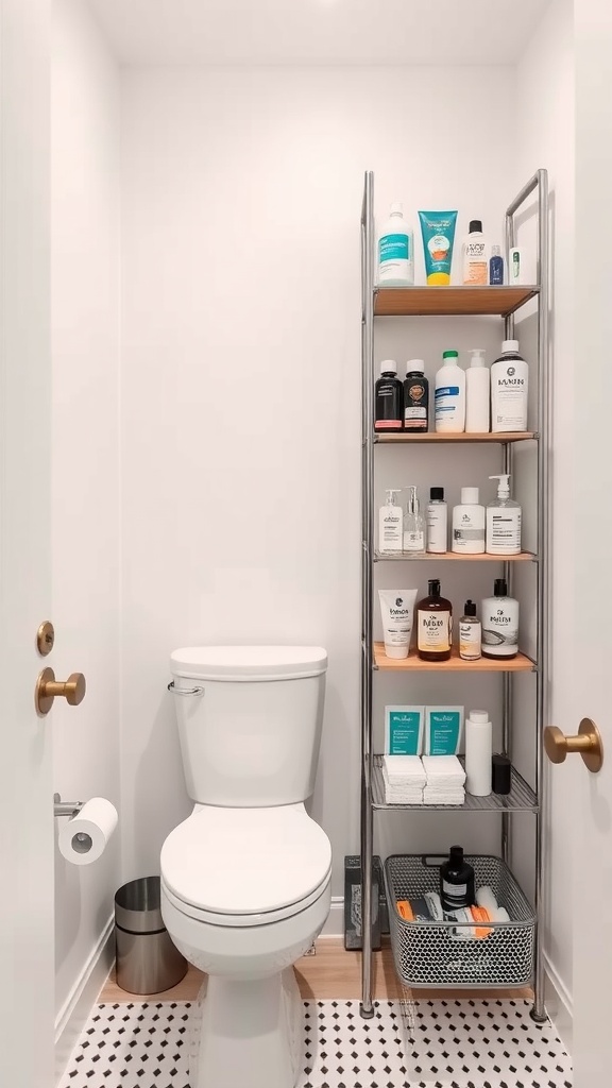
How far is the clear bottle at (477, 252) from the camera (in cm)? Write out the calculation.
Opposite edges: (476, 219), (475, 286)
Real size ~ 16.3 cm
Size in the image = sqrt((476 - 475)**2 + (286 - 219)**2) = 67 px
Focal length ~ 710 px
Depth = focal length * real size / size in the image = 710 * 16.3 / 67 = 172.7 cm
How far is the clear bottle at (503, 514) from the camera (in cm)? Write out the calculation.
Opposite edges: (504, 473), (503, 556)
Real size ~ 20.3 cm
Size in the image = sqrt((504 - 503)**2 + (556 - 473)**2) = 83 px
Depth = focal length * real size / size in the image = 710 * 20.3 / 83 = 173.7 cm
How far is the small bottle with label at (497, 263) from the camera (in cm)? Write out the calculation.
Opposite edges: (496, 246), (496, 286)
Real size ~ 9.7 cm
Size in the image = 286 - 246 = 40 px
Depth = focal length * real size / size in the image = 710 * 9.7 / 40 = 172.2 cm
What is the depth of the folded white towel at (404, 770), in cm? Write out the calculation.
Opposite edges: (382, 772), (425, 772)
Real size ~ 10.5 cm
Size in the image = 425 - 382 = 43 px
Depth = focal length * real size / size in the image = 710 * 10.5 / 43 = 173.4 cm
